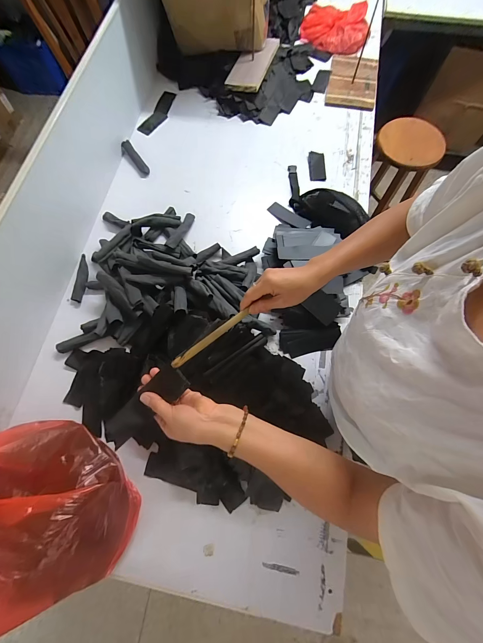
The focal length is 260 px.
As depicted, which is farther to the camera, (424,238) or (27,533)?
(27,533)

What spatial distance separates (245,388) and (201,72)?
52.01 inches

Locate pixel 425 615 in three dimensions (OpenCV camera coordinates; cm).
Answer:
(15.9, 25.5, 22.9)

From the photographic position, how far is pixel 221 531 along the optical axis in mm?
611

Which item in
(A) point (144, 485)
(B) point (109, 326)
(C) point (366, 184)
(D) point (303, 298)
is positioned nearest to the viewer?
(D) point (303, 298)

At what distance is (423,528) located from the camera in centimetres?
22.7

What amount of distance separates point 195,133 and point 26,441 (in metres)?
1.073

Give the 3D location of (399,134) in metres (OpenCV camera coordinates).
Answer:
(0.697, -0.829, 1.170)

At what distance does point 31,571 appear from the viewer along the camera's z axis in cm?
42.5

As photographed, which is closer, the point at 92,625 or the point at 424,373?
the point at 424,373

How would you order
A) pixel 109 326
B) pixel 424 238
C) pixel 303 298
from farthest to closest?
pixel 109 326, pixel 303 298, pixel 424 238

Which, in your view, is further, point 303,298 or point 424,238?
point 303,298

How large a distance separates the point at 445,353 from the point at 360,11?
1615 millimetres

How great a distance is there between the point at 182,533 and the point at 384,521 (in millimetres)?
522

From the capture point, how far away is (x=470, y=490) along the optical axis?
19.8 centimetres

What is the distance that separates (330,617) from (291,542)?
143mm

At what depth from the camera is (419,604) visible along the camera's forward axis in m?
0.233

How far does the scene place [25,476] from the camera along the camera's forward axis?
499 mm

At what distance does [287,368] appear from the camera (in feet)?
1.962

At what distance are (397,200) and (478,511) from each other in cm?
157.9

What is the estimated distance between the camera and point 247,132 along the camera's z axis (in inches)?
39.18

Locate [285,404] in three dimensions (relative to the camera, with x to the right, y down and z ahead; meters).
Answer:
(0.095, 0.180, 0.575)

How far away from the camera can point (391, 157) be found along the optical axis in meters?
1.153
